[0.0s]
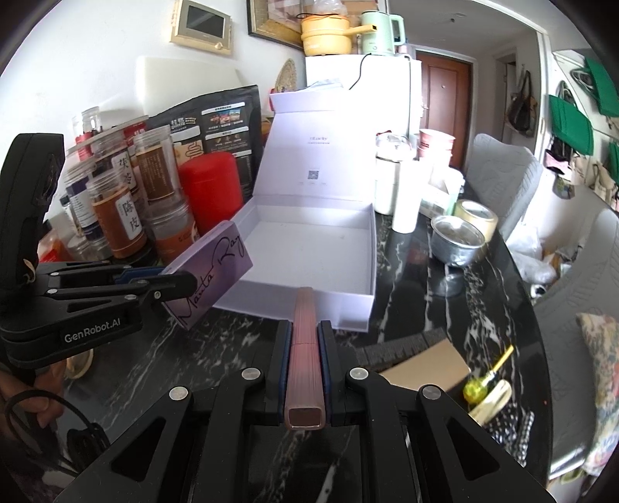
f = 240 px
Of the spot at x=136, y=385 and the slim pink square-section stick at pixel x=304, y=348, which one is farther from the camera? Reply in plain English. The spot at x=136, y=385 is farther.
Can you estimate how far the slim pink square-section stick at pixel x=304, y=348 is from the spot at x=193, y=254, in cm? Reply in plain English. Close to 12.3 centimetres.
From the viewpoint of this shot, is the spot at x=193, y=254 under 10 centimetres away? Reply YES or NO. NO.
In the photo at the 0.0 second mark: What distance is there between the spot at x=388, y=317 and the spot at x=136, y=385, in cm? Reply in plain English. It's about 31.7 centimetres.
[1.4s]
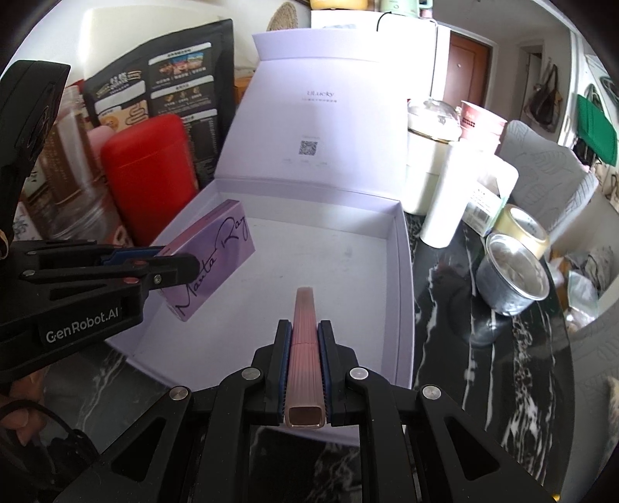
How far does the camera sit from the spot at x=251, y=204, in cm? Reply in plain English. 28.2 centimetres.
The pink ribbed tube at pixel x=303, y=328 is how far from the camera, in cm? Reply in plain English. Depth: 11.2 centimetres.
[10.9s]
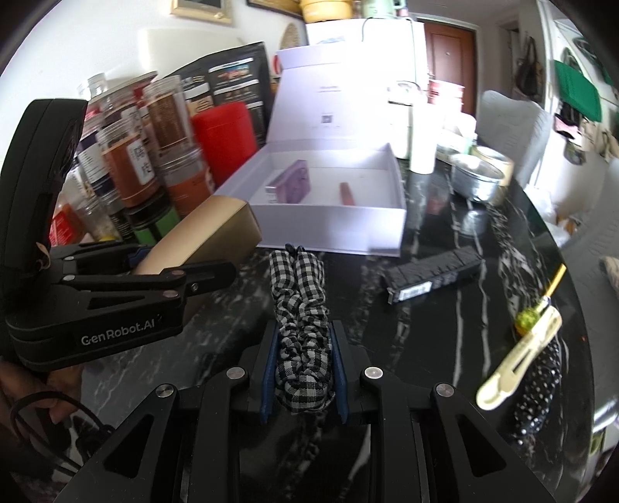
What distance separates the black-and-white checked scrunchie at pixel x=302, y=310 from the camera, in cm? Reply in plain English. Maybe 11.7 centimetres.
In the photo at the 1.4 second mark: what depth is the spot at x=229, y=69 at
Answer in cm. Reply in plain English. About 21.7 centimetres.
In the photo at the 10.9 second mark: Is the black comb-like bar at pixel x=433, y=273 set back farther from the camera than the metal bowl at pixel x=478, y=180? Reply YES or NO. NO.
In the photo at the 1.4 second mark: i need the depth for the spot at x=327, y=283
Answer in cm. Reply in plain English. Close to 22.8 centimetres.
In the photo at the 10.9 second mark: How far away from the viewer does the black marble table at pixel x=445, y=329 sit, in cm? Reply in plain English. I'd say 17.4 centimetres.
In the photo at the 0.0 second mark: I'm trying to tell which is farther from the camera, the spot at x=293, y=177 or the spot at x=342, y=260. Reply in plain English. The spot at x=293, y=177 lies farther out.
